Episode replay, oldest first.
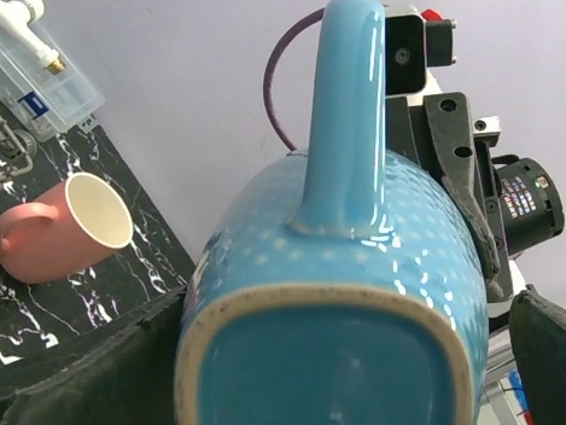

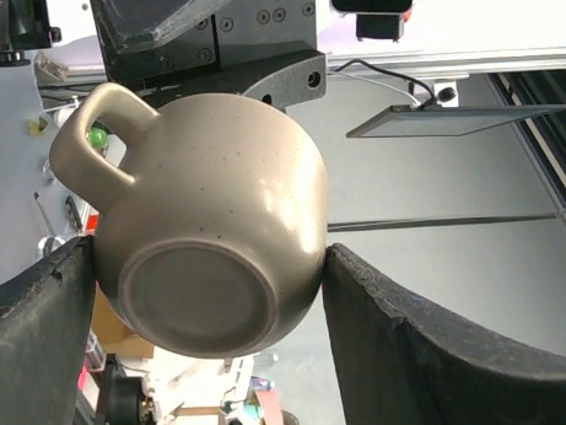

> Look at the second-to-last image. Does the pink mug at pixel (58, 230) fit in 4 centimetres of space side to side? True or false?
false
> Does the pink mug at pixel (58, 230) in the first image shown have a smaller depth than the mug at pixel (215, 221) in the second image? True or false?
false
